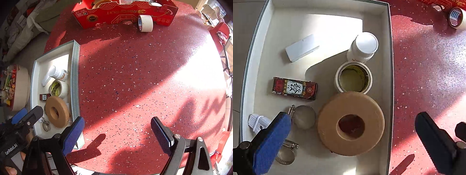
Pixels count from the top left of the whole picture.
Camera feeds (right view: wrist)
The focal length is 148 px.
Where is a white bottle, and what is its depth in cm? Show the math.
Location: (363, 46)
Edges: (352, 42), (372, 56)
Size in pixels = sqrt((372 - 352)^2 + (56 - 42)^2) = 24 px
Actual size ≈ 2.9 cm
Distance from the camera = focal length * actual size / size in pixels = 148 * 2.9 / 24 = 17.9 cm
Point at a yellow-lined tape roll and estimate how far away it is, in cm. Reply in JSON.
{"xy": [354, 77], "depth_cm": 21.9}
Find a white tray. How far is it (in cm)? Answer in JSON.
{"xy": [388, 61], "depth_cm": 21.4}
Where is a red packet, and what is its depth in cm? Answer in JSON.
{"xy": [295, 88], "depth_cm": 19.1}
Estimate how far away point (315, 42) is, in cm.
21.3
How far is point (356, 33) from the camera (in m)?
0.238
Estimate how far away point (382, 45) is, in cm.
23.9
